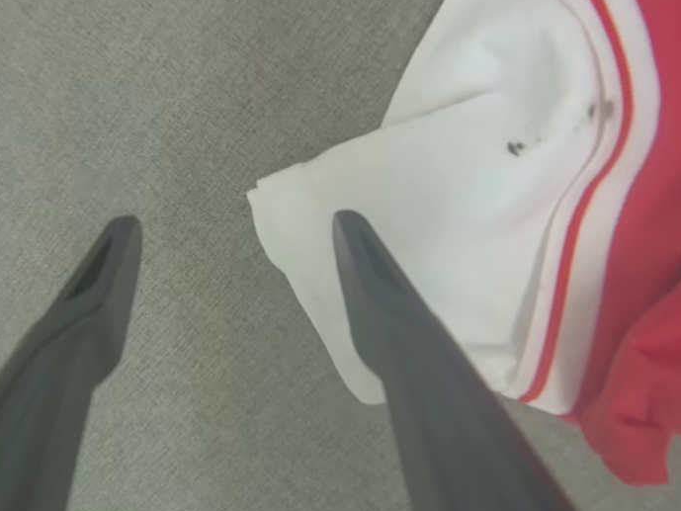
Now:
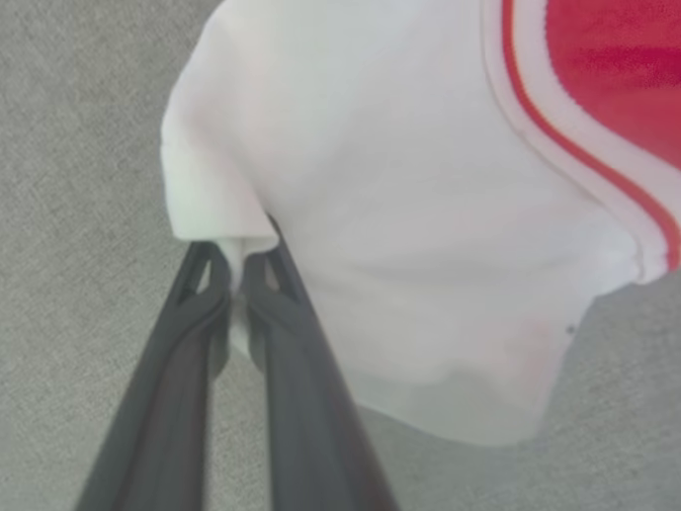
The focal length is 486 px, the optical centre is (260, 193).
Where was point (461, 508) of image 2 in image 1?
out of view
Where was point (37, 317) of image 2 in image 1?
out of view
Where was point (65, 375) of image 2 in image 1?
out of view
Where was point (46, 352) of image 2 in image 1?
out of view
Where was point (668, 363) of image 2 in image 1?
out of view
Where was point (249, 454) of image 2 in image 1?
out of view
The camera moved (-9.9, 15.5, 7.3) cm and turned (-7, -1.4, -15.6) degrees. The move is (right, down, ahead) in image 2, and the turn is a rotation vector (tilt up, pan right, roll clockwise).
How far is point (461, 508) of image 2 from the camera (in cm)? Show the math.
In image 1: out of view, so can't triangulate
Depth ≈ 16.4 cm
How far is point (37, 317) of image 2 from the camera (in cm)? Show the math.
In image 1: out of view, so can't triangulate
Depth ≈ 19.7 cm
